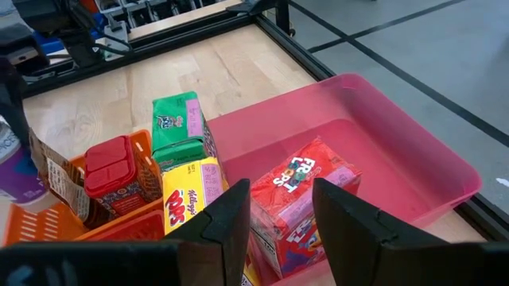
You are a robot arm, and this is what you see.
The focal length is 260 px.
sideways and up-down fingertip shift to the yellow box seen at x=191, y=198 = left 5.0 centimetres, then down 2.9 centimetres
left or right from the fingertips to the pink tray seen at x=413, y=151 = right
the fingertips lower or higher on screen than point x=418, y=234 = higher
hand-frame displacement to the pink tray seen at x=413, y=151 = right 15.2 centimetres, then down 4.4 centimetres, then forward 15.2 centimetres
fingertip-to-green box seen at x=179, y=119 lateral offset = left 7.6 centimetres
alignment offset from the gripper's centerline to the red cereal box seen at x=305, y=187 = right 1.9 centimetres, then down 2.2 centimetres
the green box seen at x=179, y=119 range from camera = 21.7 centimetres
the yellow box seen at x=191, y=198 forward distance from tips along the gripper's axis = 3.9 centimetres
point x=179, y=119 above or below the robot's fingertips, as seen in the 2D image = above
